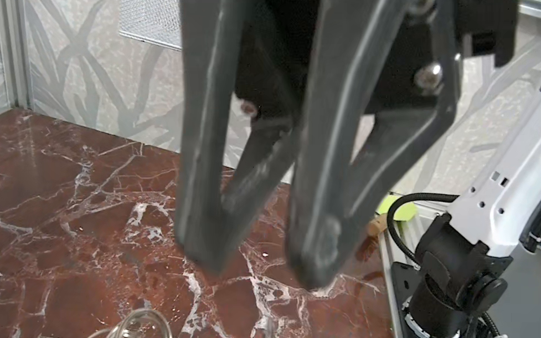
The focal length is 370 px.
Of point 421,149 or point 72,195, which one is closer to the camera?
point 421,149

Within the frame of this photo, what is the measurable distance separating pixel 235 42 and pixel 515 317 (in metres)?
0.61

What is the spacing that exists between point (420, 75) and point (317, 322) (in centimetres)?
40.6

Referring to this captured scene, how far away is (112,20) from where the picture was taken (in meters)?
0.69

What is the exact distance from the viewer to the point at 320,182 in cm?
7.0

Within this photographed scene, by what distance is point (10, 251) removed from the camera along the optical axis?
44.4 cm

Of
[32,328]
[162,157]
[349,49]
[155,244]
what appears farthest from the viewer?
[162,157]

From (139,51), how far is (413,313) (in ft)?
2.03

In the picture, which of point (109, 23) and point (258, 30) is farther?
point (109, 23)

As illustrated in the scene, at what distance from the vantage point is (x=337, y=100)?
2.87 inches

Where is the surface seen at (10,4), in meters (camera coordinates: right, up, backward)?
(-0.469, 0.277, -0.677)

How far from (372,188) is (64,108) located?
832mm

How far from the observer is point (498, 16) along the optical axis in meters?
0.11

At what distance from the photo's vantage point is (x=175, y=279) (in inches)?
18.32

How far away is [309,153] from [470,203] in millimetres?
381

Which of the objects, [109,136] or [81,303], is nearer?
[81,303]

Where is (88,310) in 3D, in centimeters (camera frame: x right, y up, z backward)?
(-19.7, -14.4, -40.4)

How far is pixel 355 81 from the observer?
7.4 centimetres

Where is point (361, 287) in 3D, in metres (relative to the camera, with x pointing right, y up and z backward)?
(0.128, -0.156, -0.524)

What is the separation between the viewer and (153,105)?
75.0 centimetres

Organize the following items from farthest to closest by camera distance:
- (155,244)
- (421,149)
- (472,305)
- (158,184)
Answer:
(158,184) > (155,244) > (472,305) > (421,149)

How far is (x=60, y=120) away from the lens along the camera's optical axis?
2.338ft

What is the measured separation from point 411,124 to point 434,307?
0.40 metres
